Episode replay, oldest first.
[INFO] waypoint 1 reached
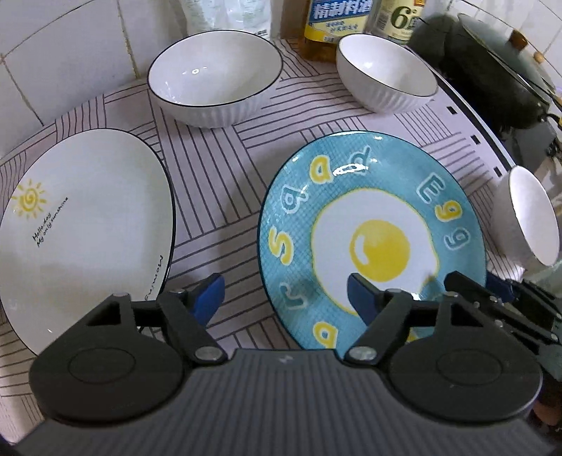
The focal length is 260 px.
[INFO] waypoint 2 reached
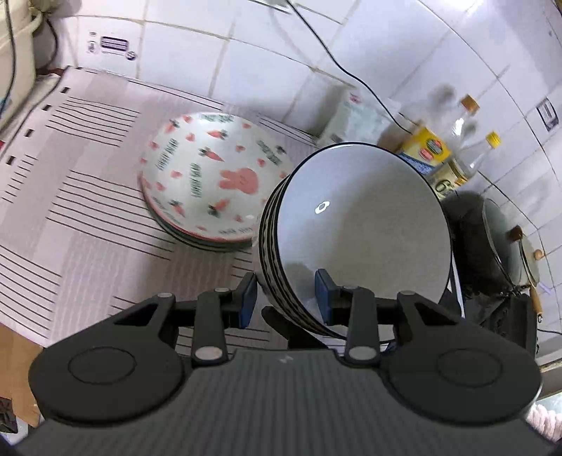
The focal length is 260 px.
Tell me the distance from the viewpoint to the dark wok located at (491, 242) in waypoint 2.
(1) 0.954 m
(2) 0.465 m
(2) 0.465 m
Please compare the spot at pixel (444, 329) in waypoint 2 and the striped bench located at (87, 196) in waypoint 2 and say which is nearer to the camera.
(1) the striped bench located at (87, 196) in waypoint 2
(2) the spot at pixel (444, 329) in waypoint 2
(2) the spot at pixel (444, 329) in waypoint 2
